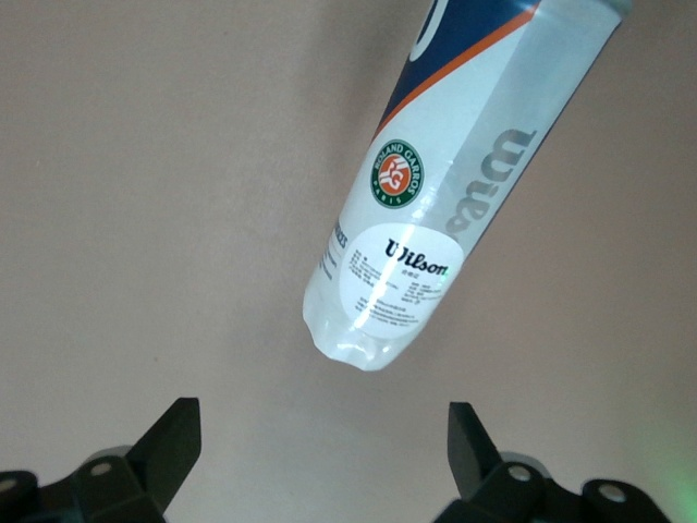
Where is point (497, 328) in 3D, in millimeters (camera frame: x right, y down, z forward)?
(107, 46, 311)

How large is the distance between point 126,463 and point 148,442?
0.034ft

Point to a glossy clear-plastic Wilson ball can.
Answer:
(436, 207)

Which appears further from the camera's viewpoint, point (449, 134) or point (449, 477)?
point (449, 477)

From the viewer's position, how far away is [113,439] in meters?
0.42

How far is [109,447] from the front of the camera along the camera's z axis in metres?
0.43

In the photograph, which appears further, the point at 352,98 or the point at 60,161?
the point at 60,161

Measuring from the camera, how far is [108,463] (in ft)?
0.34

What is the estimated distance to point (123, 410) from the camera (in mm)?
395

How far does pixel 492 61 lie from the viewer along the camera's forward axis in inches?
6.17

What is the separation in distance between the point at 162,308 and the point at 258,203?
12.5 centimetres

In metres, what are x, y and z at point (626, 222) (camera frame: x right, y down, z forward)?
(0.171, -0.027, 0.260)

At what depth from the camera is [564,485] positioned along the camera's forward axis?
409 mm

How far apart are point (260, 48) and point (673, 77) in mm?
215

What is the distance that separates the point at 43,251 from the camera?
30.3 centimetres

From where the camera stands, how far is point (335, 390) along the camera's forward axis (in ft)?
1.18

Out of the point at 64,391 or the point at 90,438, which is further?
the point at 90,438

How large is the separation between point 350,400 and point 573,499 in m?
0.27
